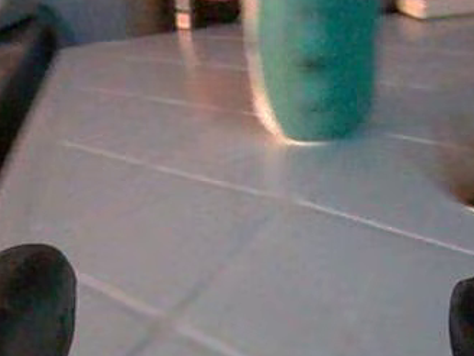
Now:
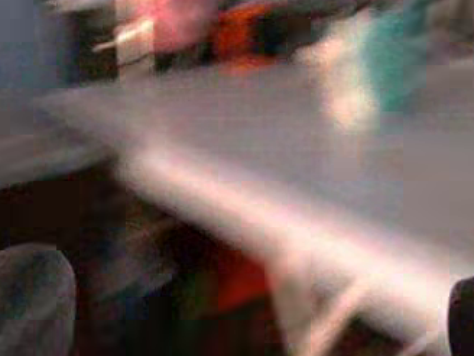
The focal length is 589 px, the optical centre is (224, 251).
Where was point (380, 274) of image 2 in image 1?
out of view
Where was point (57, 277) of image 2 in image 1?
on the gripper
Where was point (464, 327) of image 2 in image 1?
on the gripper
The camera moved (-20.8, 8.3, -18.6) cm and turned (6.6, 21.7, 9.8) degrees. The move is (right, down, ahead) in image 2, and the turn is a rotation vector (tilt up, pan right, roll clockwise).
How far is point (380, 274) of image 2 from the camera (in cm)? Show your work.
Match in image 1: out of view, so can't triangulate
Estimated depth ≈ 34.1 cm
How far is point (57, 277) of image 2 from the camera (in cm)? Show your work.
Match in image 1: it moves with the camera, so can't triangulate
Estimated depth ≈ 9.2 cm
